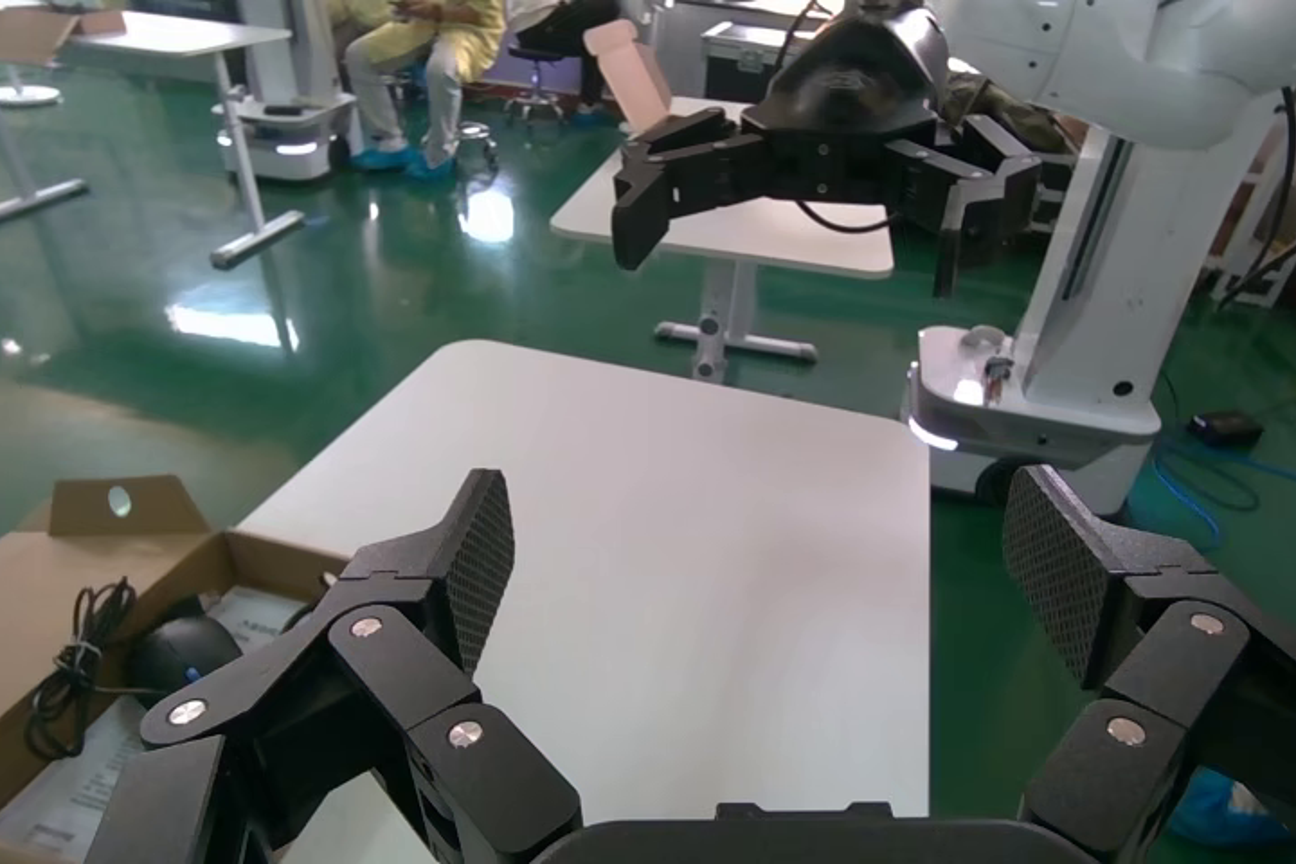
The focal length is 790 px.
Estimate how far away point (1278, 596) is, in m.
1.91
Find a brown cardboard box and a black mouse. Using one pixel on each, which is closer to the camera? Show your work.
Brown cardboard box: at (114, 530), depth ~ 62.1 cm
Black mouse: at (188, 647), depth ~ 51.8 cm
Comparison: 51.8 < 62.1
Answer: black mouse
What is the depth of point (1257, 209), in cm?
326.2
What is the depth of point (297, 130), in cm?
343.9
